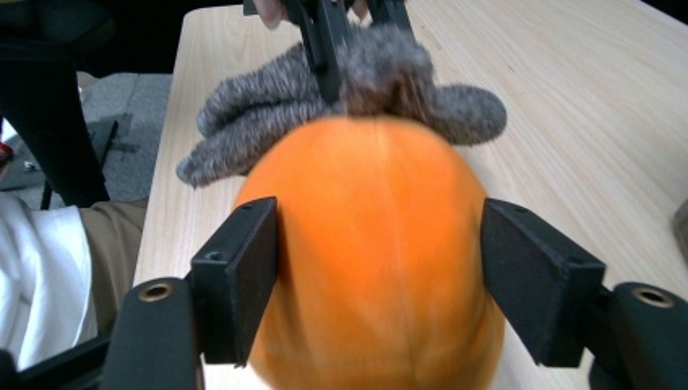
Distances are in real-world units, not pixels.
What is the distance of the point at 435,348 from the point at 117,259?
0.321 metres

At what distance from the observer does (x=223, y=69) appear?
36.6 cm

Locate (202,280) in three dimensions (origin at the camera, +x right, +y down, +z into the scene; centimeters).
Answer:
(-2.7, 1.6, 6.7)

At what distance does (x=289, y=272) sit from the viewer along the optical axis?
0.305ft

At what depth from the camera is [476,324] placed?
9.3 cm

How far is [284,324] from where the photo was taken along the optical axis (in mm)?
92

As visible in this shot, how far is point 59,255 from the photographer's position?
29.8 centimetres

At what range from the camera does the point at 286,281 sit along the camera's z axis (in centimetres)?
9.3

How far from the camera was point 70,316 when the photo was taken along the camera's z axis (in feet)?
0.899

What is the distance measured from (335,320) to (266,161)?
6.1cm

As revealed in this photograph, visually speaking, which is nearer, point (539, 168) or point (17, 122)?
point (539, 168)

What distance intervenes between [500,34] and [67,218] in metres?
0.499

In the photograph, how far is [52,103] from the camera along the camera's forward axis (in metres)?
0.390

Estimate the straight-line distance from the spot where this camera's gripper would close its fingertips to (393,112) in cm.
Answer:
4.3

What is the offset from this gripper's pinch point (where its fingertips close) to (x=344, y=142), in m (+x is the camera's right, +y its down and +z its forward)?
(-0.009, -0.025, 0.008)

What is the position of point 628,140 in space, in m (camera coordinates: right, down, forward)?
(0.238, -0.045, 0.292)

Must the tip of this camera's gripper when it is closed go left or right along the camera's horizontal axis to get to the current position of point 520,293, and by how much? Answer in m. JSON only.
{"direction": "right", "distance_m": 0.031}

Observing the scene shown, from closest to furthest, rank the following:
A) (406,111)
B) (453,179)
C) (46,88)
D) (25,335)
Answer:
1. (453,179)
2. (406,111)
3. (25,335)
4. (46,88)

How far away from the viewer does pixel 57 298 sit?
0.273 m

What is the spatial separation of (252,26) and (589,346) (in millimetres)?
458

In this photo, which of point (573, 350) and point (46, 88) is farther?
point (46, 88)

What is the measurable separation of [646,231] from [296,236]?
0.842 feet

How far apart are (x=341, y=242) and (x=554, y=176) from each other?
0.240 m

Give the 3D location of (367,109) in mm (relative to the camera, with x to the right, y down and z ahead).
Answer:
(8, -30, 126)

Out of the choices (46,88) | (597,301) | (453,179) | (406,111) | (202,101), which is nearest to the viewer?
(597,301)

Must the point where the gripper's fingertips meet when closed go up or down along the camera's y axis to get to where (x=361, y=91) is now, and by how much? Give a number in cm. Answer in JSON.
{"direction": "up", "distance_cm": 4.1}

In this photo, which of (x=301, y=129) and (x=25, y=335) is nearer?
(x=301, y=129)
